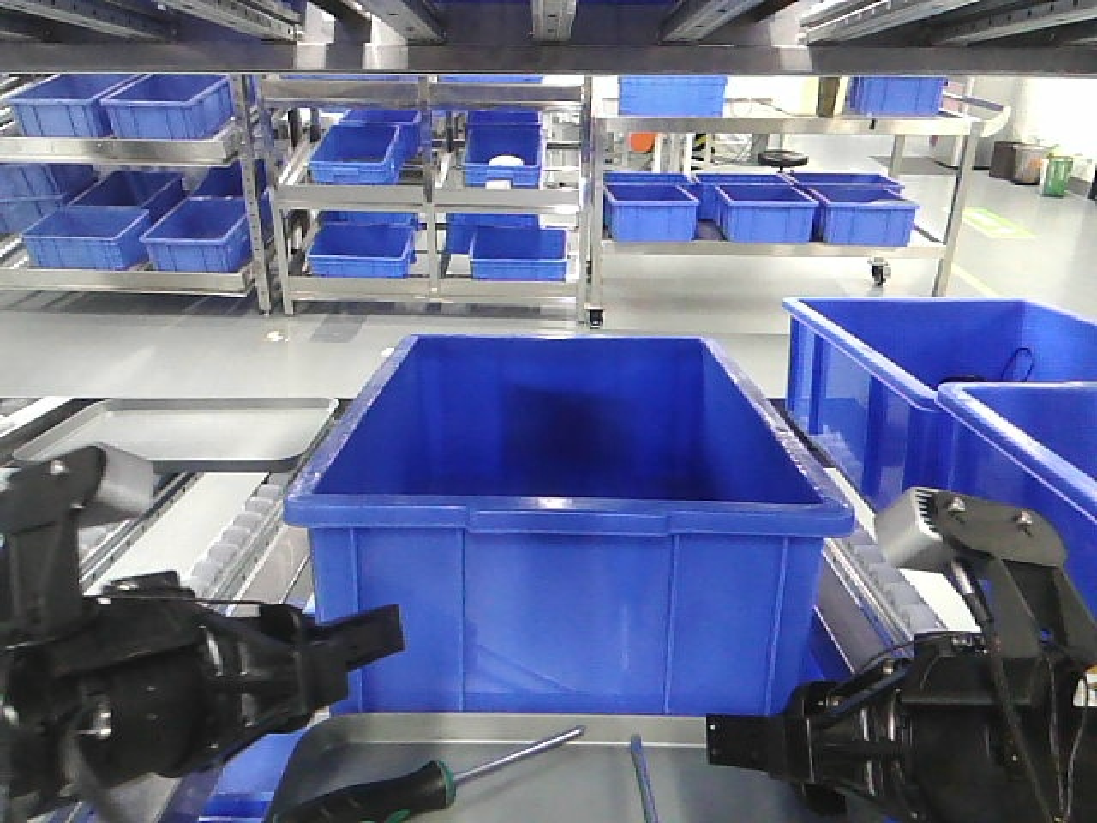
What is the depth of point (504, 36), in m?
1.021
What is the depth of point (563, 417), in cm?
97.9
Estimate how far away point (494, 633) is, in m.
0.555
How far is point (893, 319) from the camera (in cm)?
119.4
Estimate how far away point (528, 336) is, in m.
0.964
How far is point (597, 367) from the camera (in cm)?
96.0
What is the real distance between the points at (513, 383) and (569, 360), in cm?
7.0
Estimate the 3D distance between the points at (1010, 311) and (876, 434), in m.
0.450
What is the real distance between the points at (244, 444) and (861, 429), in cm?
76.1
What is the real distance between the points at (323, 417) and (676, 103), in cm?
253.9
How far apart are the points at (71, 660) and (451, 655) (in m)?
0.315
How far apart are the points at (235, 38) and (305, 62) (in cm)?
9.8
